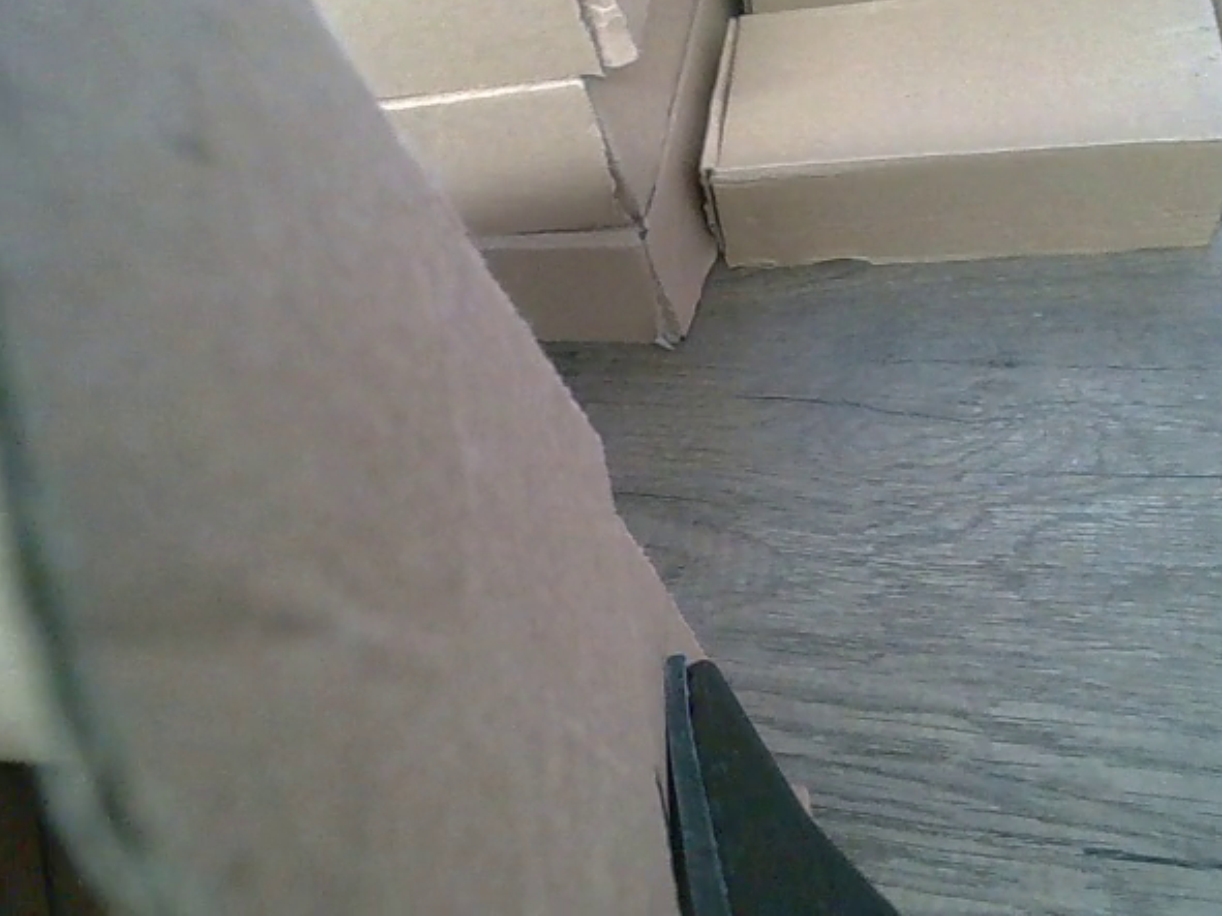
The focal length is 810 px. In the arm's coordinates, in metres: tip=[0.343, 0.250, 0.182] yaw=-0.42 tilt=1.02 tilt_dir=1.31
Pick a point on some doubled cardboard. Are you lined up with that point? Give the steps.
Doubled cardboard: at (441, 7)
Where the gripper would land if it went straight down: (802, 838)
Error right in the picture ≈ -0.061 m
Error up in the picture ≈ 0.188 m
Picture right, in the arm's axes = (cos(yaw), sin(yaw)) = (cos(-0.42), sin(-0.42)) = (0.913, -0.408)
Picture up, in the arm's axes = (-sin(yaw), cos(yaw)) = (0.408, 0.913)
Move = error right × picture right + error up × picture up = -0.061 × (0.913, -0.408) + 0.188 × (0.408, 0.913) = (0.021, 0.197) m
Goal = tip + move = (0.343, 0.250) + (0.021, 0.197) = (0.364, 0.447) m
Distance to move = √(0.021² + 0.197²) = 0.198 m
Lined up (within 0.02 m)? 0.198 ≥ 0.02, so no
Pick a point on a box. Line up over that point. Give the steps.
Box: at (1055, 114)
Where the gripper would land if it went straight down: (802, 838)
Error right in the picture ≈ 0.114 m
Error up in the picture ≈ 0.215 m
Picture right, in the arm's axes = (cos(yaw), sin(yaw)) = (cos(-0.42), sin(-0.42)) = (0.913, -0.408)
Picture up, in the arm's axes = (-sin(yaw), cos(yaw)) = (0.408, 0.913)
Move = error right × picture right + error up × picture up = 0.114 × (0.913, -0.408) + 0.215 × (0.408, 0.913) = (0.192, 0.150) m
Goal = tip + move = (0.343, 0.250) + (0.192, 0.150) = (0.535, 0.400) m
Distance to move = √(0.192² + 0.150²) = 0.244 m
Lined up already (within 0.02 m)? 0.244 ≥ 0.02, so no
